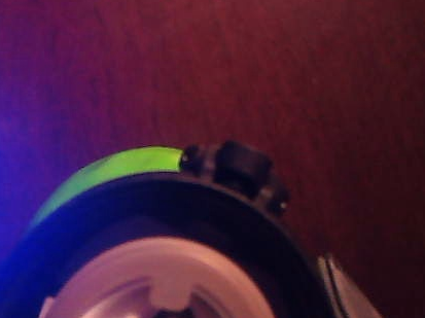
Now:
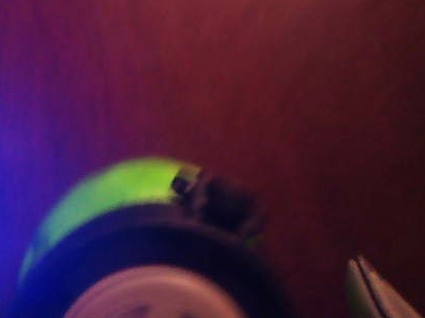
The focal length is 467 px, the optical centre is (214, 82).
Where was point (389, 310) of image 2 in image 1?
on the gripper
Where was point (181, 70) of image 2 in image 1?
[186, 58]
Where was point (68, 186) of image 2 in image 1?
[69, 180]
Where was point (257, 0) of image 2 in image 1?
out of view
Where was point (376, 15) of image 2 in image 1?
out of view
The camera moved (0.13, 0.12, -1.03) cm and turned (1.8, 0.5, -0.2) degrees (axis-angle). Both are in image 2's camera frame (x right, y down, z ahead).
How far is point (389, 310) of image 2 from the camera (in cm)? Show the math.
Same point in image 1: it moves with the camera, so can't triangulate
Estimated depth: about 8.2 cm
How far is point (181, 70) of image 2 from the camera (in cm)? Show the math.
Same point in image 1: (186, 58)
Lens distortion: small
Without the rotation = (186, 58) rotated by (-1.8, -0.5, 0.2) degrees = (182, 73)
Shift in y = 73 - 70 = 3 px, too small to triangulate
Estimated depth: about 21.1 cm
